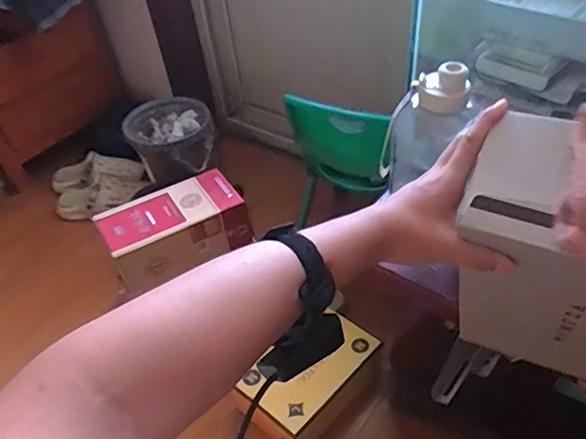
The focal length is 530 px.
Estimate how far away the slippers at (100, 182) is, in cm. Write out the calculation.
Edge pixels: (55, 208), (145, 169)
Physical size ≈ 30.6 cm
Apparent size = √((145 - 55)² + (208 - 169)²) = 98 px
Depth = focal length · physical size / apparent size = 530 · 30.6 / 98 = 165.5 cm
